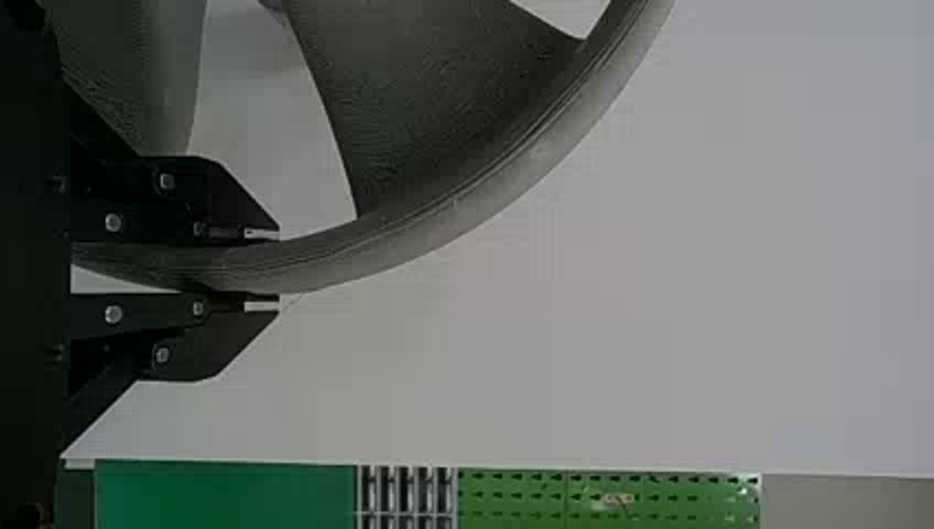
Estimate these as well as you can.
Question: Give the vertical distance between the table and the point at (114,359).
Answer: ~20.8 cm

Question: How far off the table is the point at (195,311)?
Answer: ~19.0 cm

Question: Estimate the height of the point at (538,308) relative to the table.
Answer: ~0.0 cm

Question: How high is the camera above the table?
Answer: ~30.6 cm

